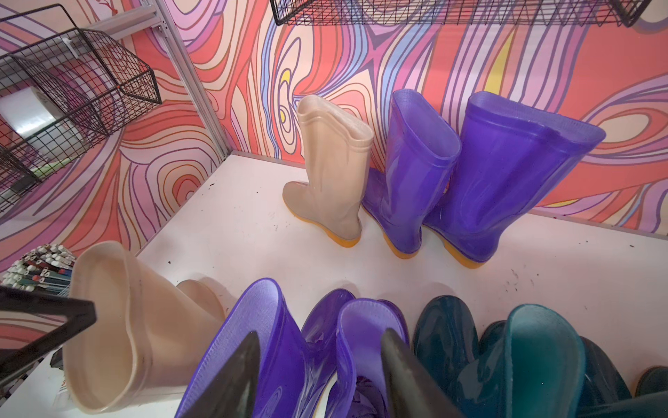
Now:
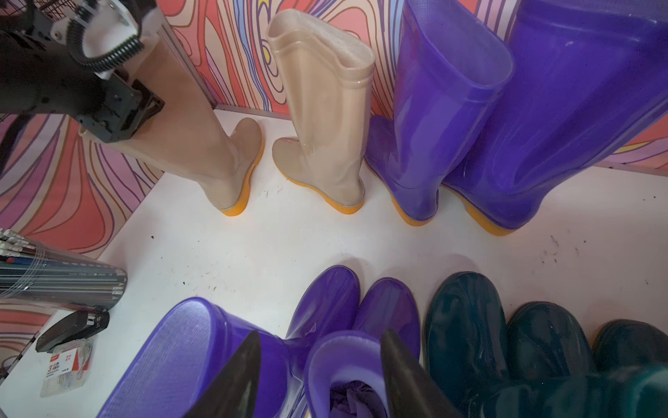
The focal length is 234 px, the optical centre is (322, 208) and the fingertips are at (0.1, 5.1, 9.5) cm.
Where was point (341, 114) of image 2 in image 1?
[347, 169]
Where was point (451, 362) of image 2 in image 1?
[437, 371]
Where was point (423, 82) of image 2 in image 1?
[405, 150]
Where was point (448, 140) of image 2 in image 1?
[424, 190]
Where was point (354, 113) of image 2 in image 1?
[358, 169]
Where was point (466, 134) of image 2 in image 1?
[436, 186]
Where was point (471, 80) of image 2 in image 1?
[435, 153]
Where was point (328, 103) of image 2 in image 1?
[338, 161]
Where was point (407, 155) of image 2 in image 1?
[396, 200]
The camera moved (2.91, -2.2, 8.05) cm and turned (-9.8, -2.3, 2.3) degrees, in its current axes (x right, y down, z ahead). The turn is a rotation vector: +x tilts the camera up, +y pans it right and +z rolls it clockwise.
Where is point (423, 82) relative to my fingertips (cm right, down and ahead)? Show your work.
Same point in image 1: (405, 150)
Lens distortion: small, but non-square pixels can throw off triangulation
Depth by eye ~ 22.0 cm
Right of the camera ~ 9.5 cm
Down from the camera ~ -11.1 cm
From the fingertips = (right, down, depth) - fingertips = (9.5, -11.1, 22.0) - (0.1, 5.1, 9.5) = (9.4, -16.2, 12.5) cm
Between the fingers? no
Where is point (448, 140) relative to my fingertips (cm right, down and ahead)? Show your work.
Same point in image 1: (424, 190)
Lens distortion: small
Without the rotation = (424, 190) rotated by (9.8, 2.3, -2.3) degrees = (437, 144)
Disparity in x = 437 - 448 = -11 px
Pixels from centre = 437 - 322 = 115 px
Depth = (focal length * move right - pixels from centre * move ahead) / disparity = (234 * 2.91 - 115 * 8.05) / (-11) = (680.94 - 925.75) / (-11) = -244.81 / (-11) = 22.3 cm
Right of the camera ~ 12.0 cm
Down from the camera ~ -6.1 cm
From the fingertips = (right, down, depth) - fingertips = (12.0, -6.1, 22.3) - (0.1, 5.1, 9.5) = (11.9, -11.2, 12.8) cm
Between the fingers? no
